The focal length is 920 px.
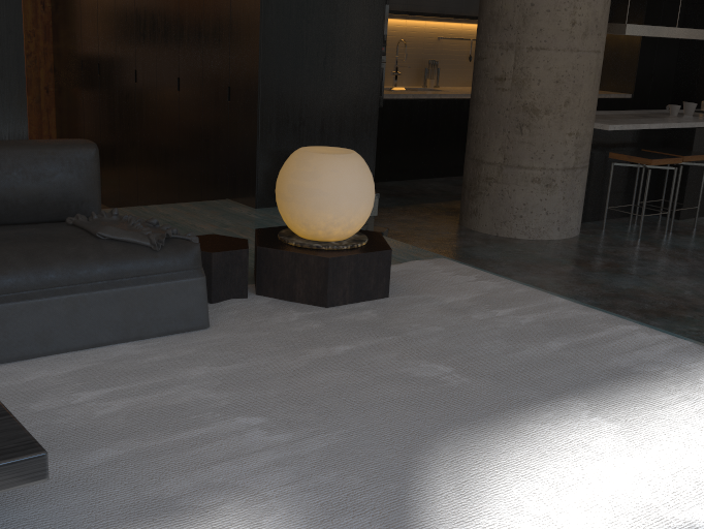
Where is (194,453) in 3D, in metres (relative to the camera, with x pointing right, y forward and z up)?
(-0.46, 2.64, -0.55)

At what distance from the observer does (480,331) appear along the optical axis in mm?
3856

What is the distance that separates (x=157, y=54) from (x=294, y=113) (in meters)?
1.50

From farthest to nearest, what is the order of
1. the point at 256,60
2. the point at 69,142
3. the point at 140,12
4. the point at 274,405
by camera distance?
the point at 140,12
the point at 256,60
the point at 69,142
the point at 274,405

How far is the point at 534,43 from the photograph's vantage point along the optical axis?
24.3 feet

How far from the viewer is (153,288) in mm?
3505

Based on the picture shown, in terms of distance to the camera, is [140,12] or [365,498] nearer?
[365,498]

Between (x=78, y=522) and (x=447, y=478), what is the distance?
100 cm

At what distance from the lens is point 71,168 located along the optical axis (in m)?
3.77

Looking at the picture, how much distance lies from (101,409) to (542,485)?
4.53ft

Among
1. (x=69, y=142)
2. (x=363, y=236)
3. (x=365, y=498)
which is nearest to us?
(x=365, y=498)

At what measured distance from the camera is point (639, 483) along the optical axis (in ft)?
8.56

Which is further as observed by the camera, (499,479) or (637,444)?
(637,444)

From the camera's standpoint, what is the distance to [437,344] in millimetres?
3652

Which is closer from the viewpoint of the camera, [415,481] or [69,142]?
[415,481]

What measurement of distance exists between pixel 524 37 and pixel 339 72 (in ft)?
6.35

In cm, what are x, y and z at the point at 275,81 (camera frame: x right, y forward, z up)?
(-50, 598, 118)

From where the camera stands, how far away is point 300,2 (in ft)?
19.6

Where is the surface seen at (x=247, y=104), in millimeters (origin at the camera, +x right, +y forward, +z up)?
(-685, 6049, 1040)

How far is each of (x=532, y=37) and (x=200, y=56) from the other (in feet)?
8.81

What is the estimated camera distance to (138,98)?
24.1ft

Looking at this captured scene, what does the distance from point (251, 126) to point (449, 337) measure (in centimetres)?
279

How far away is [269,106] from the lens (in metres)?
6.00
